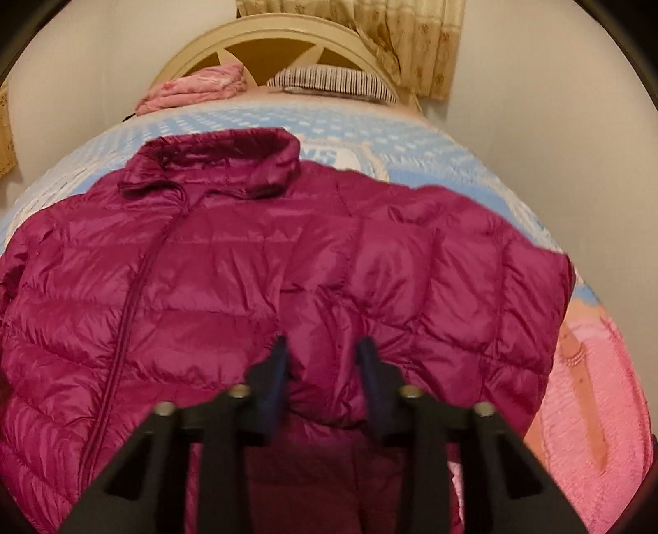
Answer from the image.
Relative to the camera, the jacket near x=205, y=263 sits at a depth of 0.17 m.
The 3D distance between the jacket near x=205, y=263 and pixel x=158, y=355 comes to 0.08 m.
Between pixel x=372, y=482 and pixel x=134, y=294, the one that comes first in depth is pixel x=372, y=482.
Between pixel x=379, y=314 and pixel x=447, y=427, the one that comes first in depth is pixel x=447, y=427.
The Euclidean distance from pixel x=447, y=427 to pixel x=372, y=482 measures 0.06 m.
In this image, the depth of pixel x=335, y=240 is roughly 0.16 m.
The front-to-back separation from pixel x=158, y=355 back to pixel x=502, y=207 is 0.25 m.
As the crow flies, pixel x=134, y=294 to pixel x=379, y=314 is 0.16 m.
